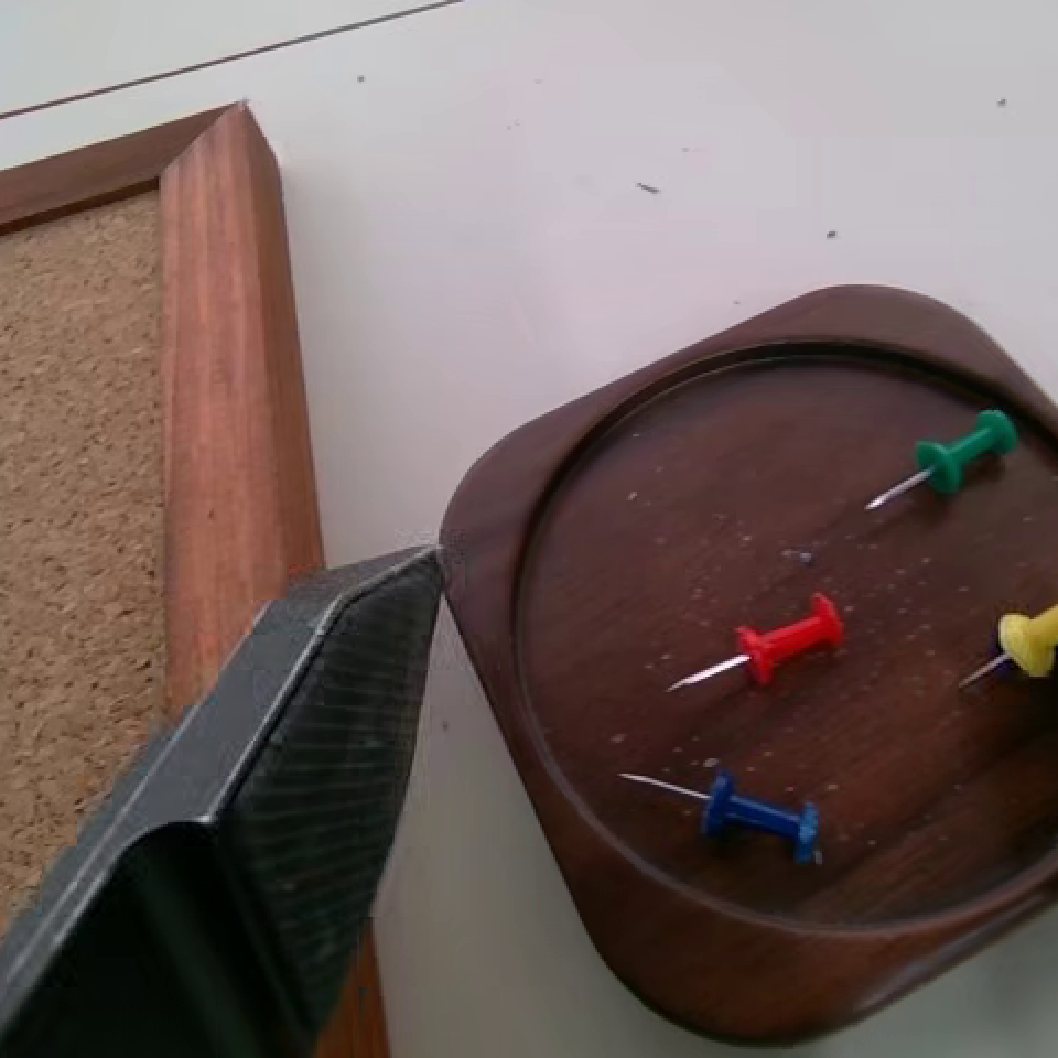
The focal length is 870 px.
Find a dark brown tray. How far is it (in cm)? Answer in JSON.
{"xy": [598, 937], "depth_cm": 10.2}
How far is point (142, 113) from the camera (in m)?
0.199
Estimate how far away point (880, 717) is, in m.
0.116
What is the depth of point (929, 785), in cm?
11.1
